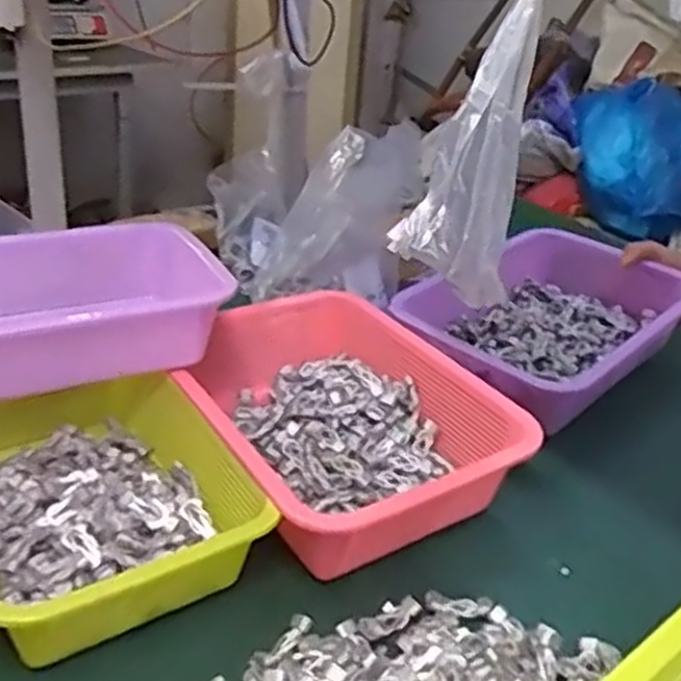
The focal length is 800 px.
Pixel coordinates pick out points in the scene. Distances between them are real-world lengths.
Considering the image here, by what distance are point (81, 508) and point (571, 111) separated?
1.436 metres

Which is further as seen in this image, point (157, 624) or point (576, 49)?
point (576, 49)

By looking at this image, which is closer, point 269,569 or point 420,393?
point 269,569

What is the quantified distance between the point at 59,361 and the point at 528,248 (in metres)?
0.546

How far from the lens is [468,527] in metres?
0.653

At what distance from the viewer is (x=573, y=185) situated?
5.648ft

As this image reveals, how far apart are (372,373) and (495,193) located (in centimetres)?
41.7

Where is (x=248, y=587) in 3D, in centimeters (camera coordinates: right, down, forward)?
(-6.1, 16.4, 56.9)

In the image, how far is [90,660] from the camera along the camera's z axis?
52.3 centimetres

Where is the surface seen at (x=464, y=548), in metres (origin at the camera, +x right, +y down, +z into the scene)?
(0.098, 0.159, 0.647)

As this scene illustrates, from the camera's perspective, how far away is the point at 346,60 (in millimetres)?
2447

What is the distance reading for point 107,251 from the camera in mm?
752

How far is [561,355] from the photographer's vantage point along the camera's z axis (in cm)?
75.5

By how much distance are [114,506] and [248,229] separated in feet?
1.576

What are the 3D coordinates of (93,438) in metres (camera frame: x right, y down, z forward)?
(-0.199, 0.077, 0.675)

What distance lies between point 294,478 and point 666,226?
127.1cm

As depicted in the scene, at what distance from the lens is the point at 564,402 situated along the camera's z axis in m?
0.704

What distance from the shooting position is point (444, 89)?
2074 millimetres

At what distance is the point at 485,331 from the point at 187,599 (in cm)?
40.7

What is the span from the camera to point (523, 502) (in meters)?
0.685

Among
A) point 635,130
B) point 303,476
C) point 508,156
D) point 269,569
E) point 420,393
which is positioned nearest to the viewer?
point 508,156

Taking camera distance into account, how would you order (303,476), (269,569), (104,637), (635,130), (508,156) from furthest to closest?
(635,130), (303,476), (269,569), (104,637), (508,156)

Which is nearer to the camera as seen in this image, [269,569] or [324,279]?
[269,569]
